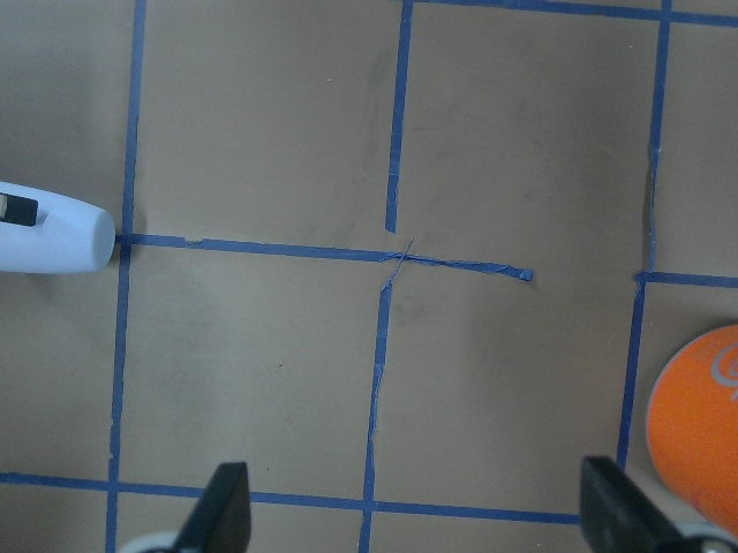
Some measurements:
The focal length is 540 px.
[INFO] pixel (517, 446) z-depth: 0.51 m
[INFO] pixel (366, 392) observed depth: 0.50 m
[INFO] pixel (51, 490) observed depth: 0.51 m
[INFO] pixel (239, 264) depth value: 0.50 m
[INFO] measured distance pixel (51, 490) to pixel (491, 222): 0.49 m
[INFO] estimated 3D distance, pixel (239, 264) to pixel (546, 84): 0.33 m
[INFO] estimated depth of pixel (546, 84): 0.49 m
